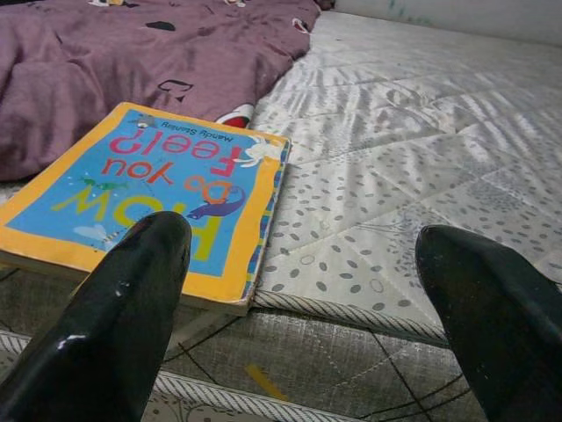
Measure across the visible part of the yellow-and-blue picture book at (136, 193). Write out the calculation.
Physical size ~ 17.0 cm
Endpoints: (42, 171), (271, 225)
Size in pixels = sqrt((271 - 42)**2 + (225 - 171)**2) = 235 px
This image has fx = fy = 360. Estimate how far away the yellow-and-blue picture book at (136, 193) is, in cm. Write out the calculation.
Distance from the camera = focal length * physical size / size in pixels = 360 * 17.0 / 235 = 26.0 cm
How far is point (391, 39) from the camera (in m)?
0.968
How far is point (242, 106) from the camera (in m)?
0.403
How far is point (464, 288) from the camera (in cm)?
7.7
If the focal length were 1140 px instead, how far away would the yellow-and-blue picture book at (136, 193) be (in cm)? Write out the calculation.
Distance from the camera = focal length * physical size / size in pixels = 1140 * 17.0 / 235 = 82.5 cm
